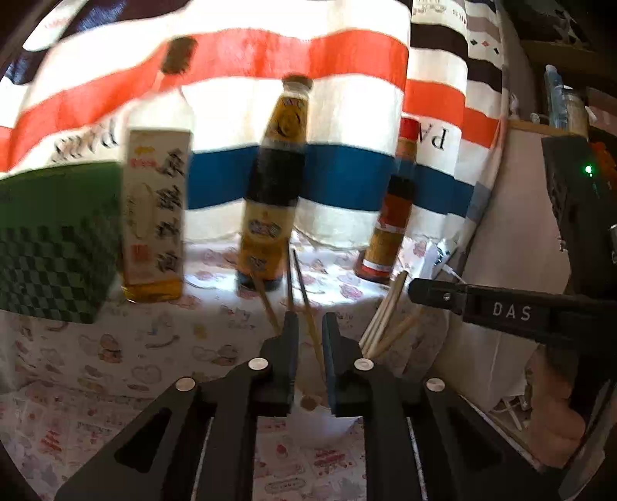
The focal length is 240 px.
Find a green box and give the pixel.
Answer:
[53,247]

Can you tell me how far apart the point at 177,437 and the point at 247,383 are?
0.03m

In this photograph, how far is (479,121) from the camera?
10.84 inches

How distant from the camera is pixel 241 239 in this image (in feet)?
0.83

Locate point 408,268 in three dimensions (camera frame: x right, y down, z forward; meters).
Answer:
(0.192, 0.021, 0.421)

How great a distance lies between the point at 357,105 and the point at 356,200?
0.319ft

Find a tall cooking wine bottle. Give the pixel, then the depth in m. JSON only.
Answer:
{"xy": [153, 216], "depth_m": 0.169}

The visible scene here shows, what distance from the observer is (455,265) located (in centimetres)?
37.2

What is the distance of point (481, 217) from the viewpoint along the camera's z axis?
12.92 inches

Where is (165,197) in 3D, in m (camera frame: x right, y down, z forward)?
(-0.120, -0.051, 0.171)

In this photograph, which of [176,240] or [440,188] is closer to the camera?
[176,240]

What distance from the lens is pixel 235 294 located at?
249 millimetres

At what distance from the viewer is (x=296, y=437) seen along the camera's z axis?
22.4cm

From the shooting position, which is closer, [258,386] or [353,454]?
[258,386]

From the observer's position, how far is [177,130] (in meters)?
0.15

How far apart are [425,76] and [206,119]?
319 millimetres

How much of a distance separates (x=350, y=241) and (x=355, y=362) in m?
0.18

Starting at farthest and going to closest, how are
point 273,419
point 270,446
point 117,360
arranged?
point 273,419 → point 270,446 → point 117,360

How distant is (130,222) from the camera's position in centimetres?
15.8
